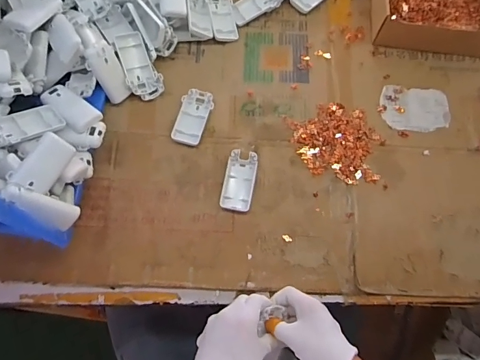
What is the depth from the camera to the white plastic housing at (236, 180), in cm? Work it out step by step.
Edge pixels: (250, 151), (238, 211)
Physical size parallel to the image plane: about 9.8 cm
Size in the image = sqrt((250 - 238)^2 + (211 - 151)^2) = 61 px
Focal length: about 380 px
Depth = focal length * physical size / size in the image = 380 * 9.8 / 61 = 61.0 cm
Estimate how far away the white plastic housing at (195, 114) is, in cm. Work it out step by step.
Edge pixels: (201, 90), (184, 144)
Physical size parallel to the image plane: about 9.4 cm
Size in the image = sqrt((201 - 184)^2 + (144 - 90)^2) = 57 px
Depth = focal length * physical size / size in the image = 380 * 9.4 / 57 = 62.7 cm
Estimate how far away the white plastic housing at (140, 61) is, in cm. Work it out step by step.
Edge pixels: (120, 34), (154, 98)
Physical size parallel to the image plane: about 12.0 cm
Size in the image = sqrt((154 - 120)^2 + (98 - 34)^2) = 72 px
Depth = focal length * physical size / size in the image = 380 * 12.0 / 72 = 63.3 cm
